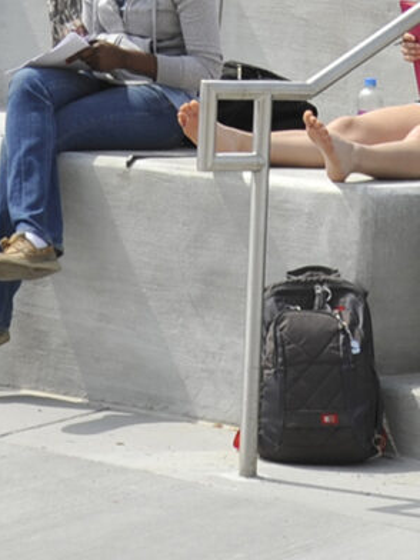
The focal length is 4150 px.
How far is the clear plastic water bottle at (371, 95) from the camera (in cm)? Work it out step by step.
Edge pixels: (368, 76), (368, 112)
Actual size ≈ 12.0 cm
Apparent size = 112 - 76 = 36 px
Distance from the camera = focal length * actual size / apparent size = 4150 * 12.0 / 36 = 1383.3 cm
